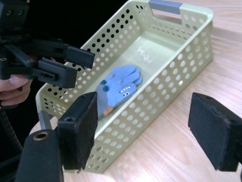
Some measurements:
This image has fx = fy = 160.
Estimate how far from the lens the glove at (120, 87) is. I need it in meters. 0.314 meters
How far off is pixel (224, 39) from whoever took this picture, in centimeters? 27.1 centimeters
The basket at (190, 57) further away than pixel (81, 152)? yes
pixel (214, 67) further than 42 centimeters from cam no
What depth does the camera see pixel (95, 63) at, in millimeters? 381 millimeters
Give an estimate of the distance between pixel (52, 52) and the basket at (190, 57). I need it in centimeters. 19.5 centimeters
